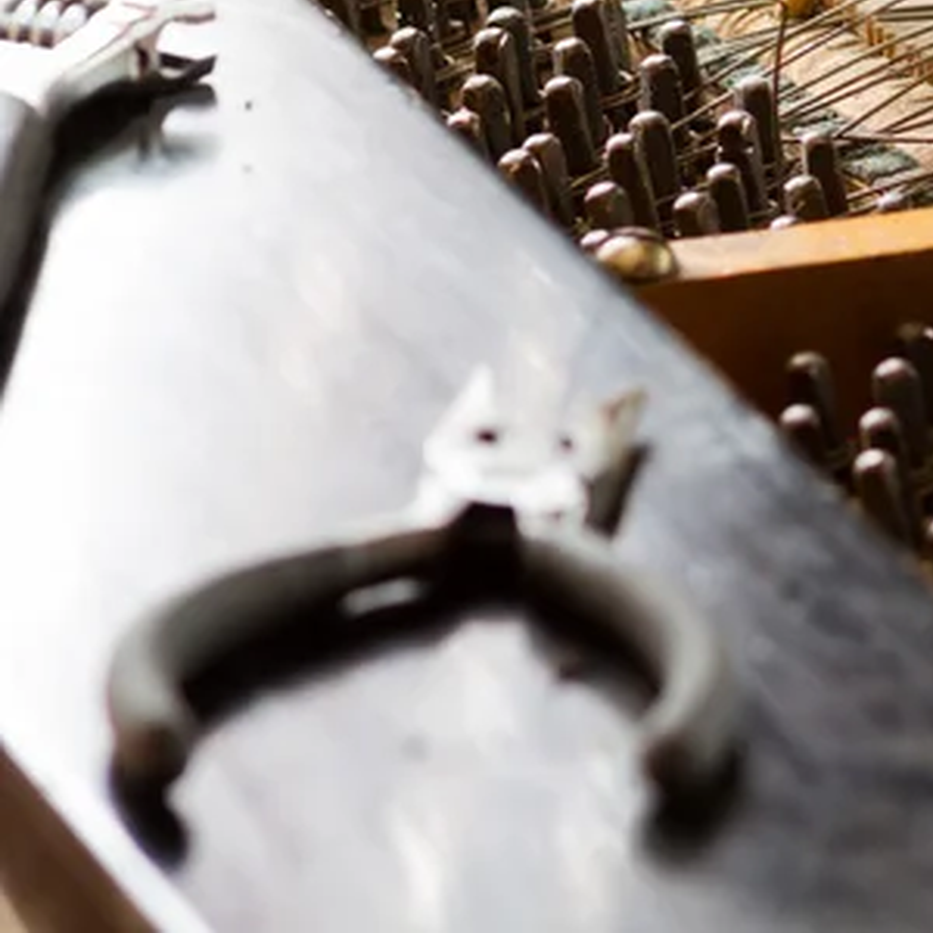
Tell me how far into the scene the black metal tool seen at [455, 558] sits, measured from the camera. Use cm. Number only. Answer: 104.4
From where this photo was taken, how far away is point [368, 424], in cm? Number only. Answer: 108.5
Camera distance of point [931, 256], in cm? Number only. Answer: 121.6
